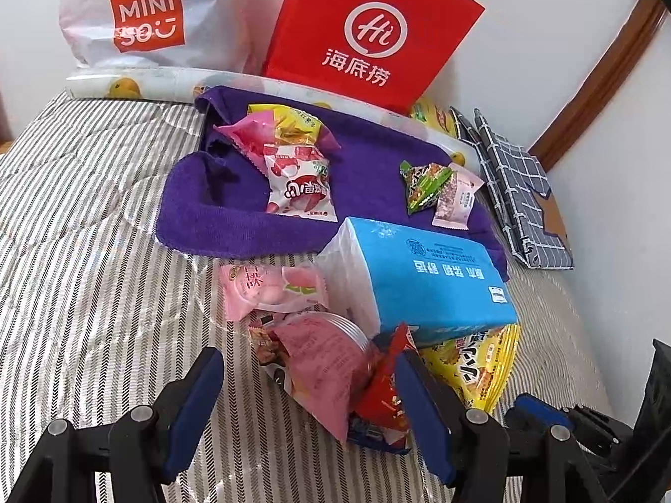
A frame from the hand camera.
**What gripper opening do I need for the pink foil snack pouch at (x=279, y=289)?
A) 1.5 centimeters B) 11.5 centimeters C) 3.0 centimeters D) 5.9 centimeters**
C

**Measure the pink foil snack pouch at (x=279, y=289) for me, longest side.
A) 13.0 centimeters B) 6.6 centimeters C) 3.3 centimeters D) 25.8 centimeters**
B

**How much is the distance from the yellow packet at (x=296, y=128) to the purple towel at (x=212, y=173)?
A) 3.8 centimeters B) 0.8 centimeters C) 8.2 centimeters D) 1.8 centimeters**
C

**Estimate the camera's range to the yellow packet at (x=296, y=128).
A) 24.8 centimeters B) 14.3 centimeters**
A

